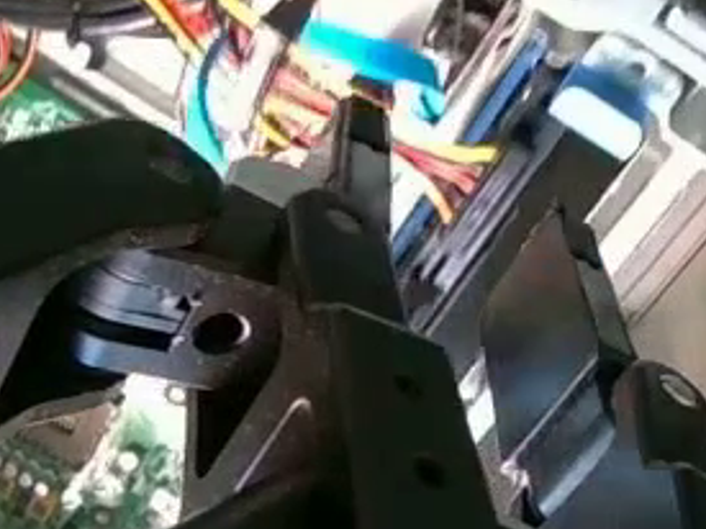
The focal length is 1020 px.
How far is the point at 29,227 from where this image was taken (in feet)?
0.304

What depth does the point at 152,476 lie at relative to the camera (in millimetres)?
416

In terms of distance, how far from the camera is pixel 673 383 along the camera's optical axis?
0.406 ft

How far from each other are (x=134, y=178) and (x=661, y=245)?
0.900 feet

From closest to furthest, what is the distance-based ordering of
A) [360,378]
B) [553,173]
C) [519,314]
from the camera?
[360,378]
[519,314]
[553,173]

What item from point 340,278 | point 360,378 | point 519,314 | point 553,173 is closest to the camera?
point 360,378

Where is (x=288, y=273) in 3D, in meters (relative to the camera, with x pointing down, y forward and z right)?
(0.001, 0.109, -0.007)

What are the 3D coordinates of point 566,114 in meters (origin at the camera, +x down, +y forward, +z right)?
(-0.026, 0.175, 0.037)

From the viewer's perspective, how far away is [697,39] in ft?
0.531

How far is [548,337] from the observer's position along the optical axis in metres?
0.136

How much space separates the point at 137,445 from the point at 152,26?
0.180 meters

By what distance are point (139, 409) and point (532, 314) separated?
0.942 feet

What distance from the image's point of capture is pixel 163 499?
419 mm

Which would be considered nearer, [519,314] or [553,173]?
[519,314]

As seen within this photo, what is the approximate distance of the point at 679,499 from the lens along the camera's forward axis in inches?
3.79

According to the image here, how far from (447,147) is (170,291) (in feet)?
0.304

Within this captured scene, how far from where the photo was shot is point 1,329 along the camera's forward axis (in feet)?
0.289

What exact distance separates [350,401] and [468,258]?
117 mm

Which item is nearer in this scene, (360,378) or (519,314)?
(360,378)

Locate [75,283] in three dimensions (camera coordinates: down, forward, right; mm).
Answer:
(2, 101, -27)

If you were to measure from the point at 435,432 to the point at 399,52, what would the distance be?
155 millimetres

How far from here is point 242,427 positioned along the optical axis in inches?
4.25

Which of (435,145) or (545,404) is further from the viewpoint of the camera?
(435,145)
